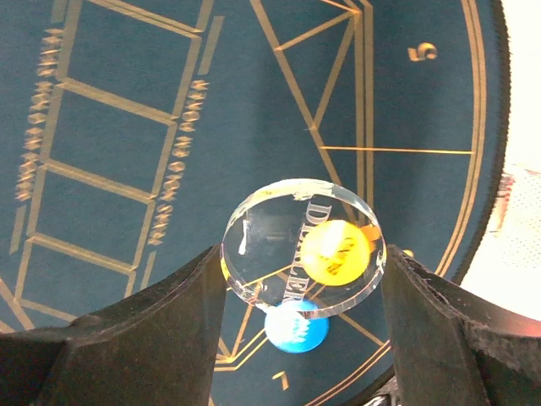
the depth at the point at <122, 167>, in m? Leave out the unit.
0.289
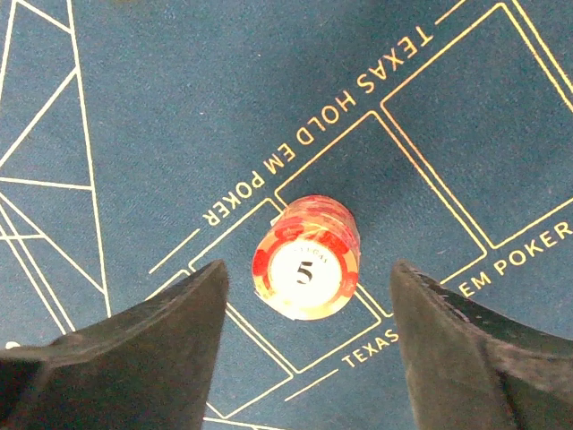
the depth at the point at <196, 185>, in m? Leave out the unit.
0.193
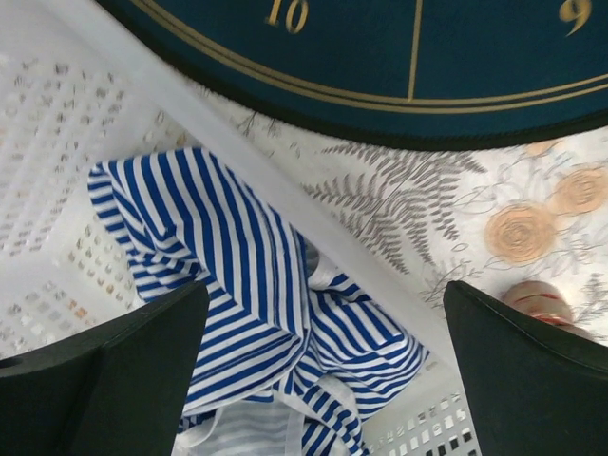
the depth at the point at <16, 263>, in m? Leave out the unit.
0.320
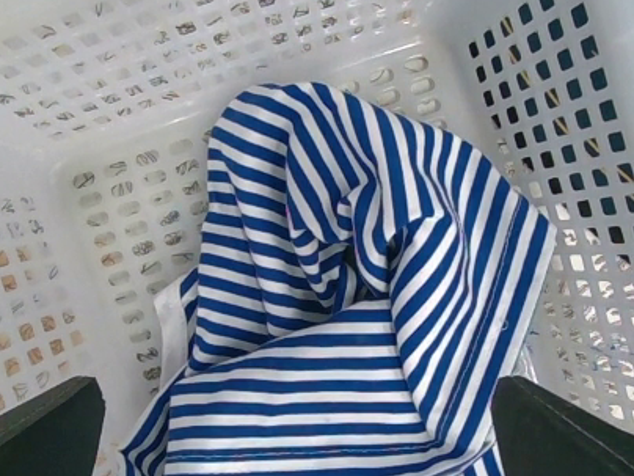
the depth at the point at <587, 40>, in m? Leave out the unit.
0.222
